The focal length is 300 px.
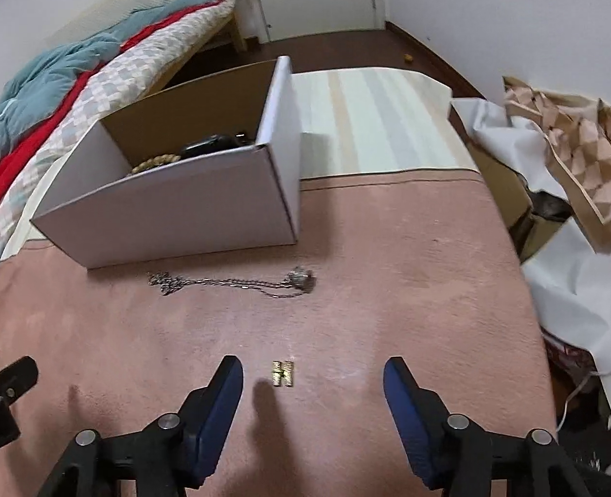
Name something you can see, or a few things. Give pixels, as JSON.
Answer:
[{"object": "blue blanket", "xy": [47, 85]}]

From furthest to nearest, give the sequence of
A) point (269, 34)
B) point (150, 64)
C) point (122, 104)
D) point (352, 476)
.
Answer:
point (269, 34) → point (150, 64) → point (122, 104) → point (352, 476)

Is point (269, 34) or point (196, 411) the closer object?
point (196, 411)

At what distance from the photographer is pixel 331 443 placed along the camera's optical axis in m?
0.10

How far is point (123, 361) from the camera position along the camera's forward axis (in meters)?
0.14

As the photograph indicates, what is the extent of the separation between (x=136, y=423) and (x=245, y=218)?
0.12m

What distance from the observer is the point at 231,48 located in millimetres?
1788

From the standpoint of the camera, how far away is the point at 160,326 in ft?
0.49

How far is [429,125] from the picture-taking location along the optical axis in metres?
0.22

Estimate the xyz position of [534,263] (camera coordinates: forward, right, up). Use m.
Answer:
(0.451, 0.435, -0.013)

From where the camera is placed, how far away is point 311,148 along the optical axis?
0.704 ft

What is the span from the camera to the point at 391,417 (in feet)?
0.35

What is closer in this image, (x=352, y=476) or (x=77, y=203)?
(x=352, y=476)

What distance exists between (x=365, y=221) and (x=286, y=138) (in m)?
0.06

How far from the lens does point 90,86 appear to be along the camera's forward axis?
1.635 ft

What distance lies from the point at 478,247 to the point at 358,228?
0.07 m

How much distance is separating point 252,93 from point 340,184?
3.80 inches

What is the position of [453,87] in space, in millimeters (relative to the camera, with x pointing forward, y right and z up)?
(1057, 628, 721)
